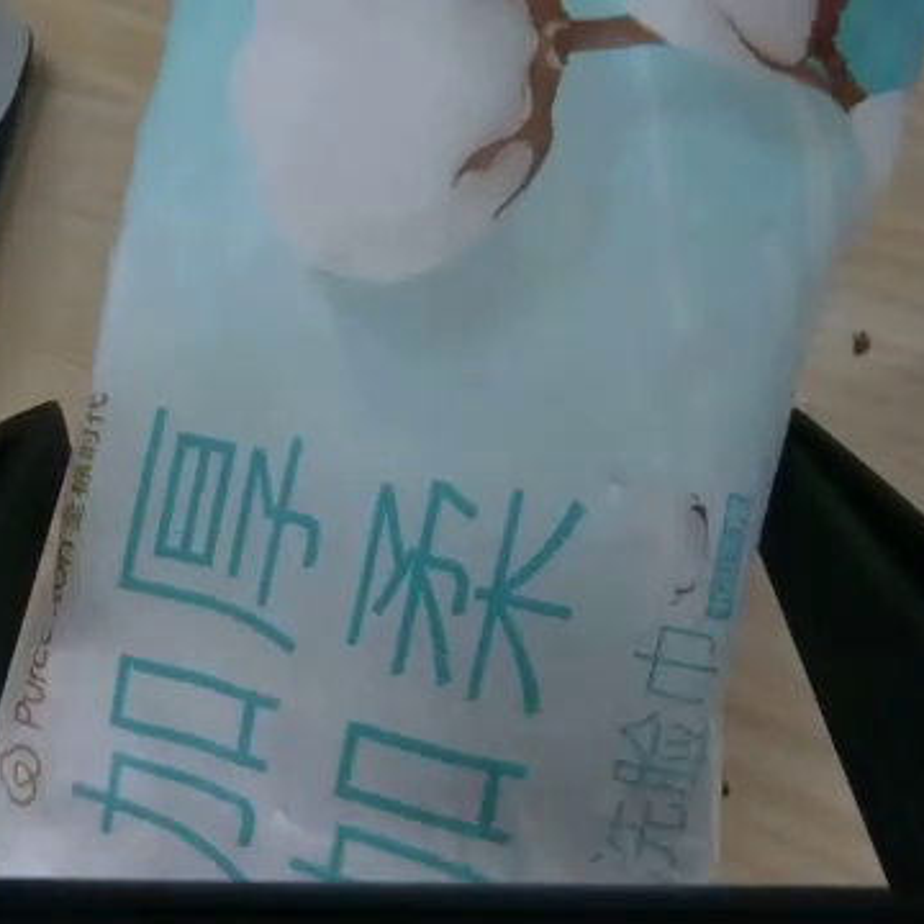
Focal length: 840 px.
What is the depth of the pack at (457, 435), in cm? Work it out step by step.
True size ~ 8.5 cm
Edge pixels: (97, 346), (762, 512)
Size in pixels = sqrt((762 - 97)**2 + (512 - 346)**2) = 685 px
Depth = focal length * true size / size in pixels = 840 * 8.5 / 685 = 10.4 cm
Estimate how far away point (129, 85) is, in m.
0.192
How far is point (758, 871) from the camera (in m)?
0.165
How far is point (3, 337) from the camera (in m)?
0.189
